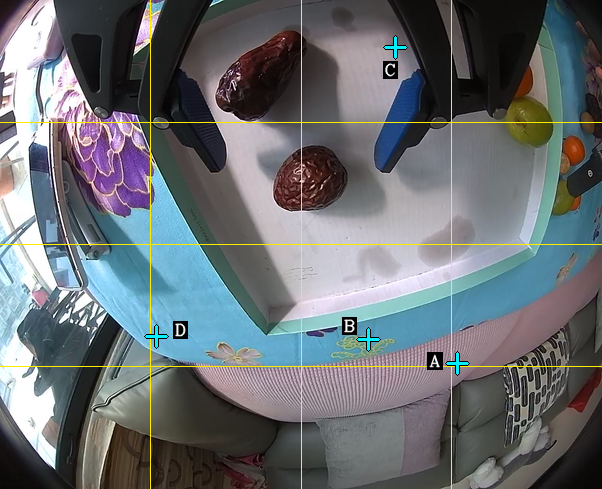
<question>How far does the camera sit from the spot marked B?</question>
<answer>24.4 cm or so.</answer>
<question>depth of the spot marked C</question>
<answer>Roughly 9.4 cm.</answer>
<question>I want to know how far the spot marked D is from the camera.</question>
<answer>25.9 cm, roughly.</answer>
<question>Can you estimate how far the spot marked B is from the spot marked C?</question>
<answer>Roughly 27.9 cm.</answer>
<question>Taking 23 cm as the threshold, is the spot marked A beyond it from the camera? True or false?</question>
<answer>true</answer>
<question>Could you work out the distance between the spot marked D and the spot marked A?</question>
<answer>Somewhere around 53.8 cm.</answer>
